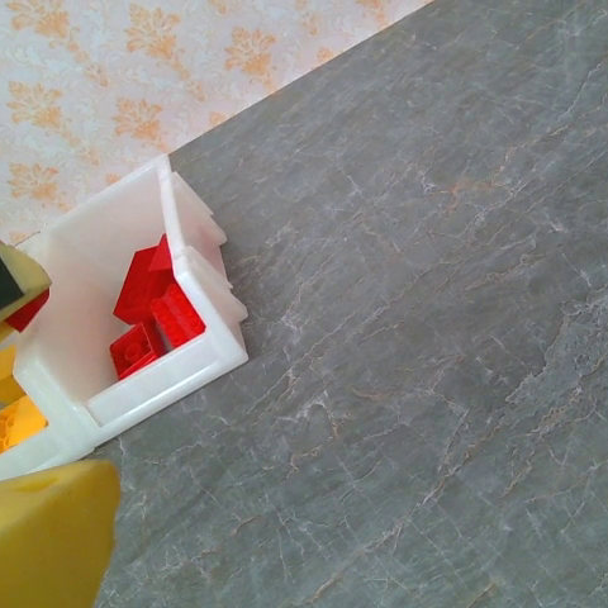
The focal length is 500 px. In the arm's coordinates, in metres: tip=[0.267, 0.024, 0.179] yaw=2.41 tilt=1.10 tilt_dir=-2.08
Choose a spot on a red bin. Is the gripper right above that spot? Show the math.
Red bin: pixel (148, 386)
Spot straight below the gripper: (519, 573)
Error right in the image ≈ -0.207 m
Error up in the image ≈ 0.109 m
Image right, in the arm's axes = (cos(yaw), sin(yaw)) = (cos(2.41), sin(2.41)) = (-0.744, 0.668)
Image up, in the arm's axes = (-sin(yaw), cos(yaw)) = (-0.668, -0.744)
Move = error right × image right + error up × image up = -0.207 × (-0.744, 0.668) + 0.109 × (-0.668, -0.744) = (0.081, -0.219) m
Goal = tip + move = (0.267, 0.024) + (0.081, -0.219) = (0.348, -0.195) m
Distance to move = √(0.081² + (-0.219)²) = 0.233 m
Lined up (within 0.02 m)? 0.233 ≥ 0.02, so no
